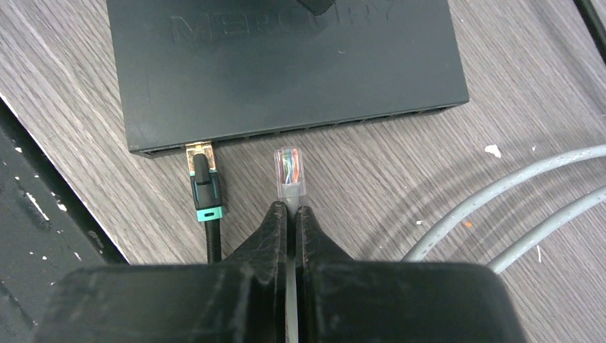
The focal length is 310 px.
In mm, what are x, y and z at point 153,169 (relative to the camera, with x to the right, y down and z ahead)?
(-70, -3, 148)

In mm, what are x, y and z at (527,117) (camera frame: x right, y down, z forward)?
(136, -35, 183)

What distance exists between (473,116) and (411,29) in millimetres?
66

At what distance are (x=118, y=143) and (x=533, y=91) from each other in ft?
0.768

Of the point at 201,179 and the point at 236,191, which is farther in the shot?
the point at 236,191

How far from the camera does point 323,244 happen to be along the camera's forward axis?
94 mm

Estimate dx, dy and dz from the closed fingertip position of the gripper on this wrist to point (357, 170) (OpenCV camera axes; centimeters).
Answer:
(3.4, -2.1, 1.5)

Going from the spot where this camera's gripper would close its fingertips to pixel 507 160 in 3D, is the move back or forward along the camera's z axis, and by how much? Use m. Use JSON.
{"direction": "forward", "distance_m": 0.029}

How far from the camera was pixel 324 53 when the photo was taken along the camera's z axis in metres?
0.141

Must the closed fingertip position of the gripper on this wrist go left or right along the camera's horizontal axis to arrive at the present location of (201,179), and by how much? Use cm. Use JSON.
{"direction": "left", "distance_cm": 3.9}

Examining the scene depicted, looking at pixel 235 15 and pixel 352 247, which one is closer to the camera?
pixel 235 15

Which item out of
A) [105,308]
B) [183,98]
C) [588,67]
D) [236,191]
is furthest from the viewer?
[588,67]

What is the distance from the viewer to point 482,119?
0.178 meters

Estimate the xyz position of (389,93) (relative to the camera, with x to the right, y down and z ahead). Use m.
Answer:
(0.042, -0.038, 0.144)

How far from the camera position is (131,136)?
4.91 inches

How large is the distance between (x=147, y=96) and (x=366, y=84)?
0.096 meters

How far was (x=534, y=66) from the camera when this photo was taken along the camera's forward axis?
0.186m

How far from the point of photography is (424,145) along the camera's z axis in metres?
0.171

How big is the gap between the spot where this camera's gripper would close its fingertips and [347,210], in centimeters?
3.1

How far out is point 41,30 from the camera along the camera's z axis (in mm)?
146

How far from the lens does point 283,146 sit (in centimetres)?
15.9

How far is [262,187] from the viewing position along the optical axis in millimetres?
156

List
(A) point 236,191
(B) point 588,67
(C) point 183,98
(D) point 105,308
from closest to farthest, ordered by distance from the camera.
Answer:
(D) point 105,308
(C) point 183,98
(A) point 236,191
(B) point 588,67

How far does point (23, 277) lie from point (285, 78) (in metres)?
0.146

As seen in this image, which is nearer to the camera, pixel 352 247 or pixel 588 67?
pixel 352 247

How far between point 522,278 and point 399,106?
0.124m

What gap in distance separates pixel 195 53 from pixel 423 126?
0.123 m
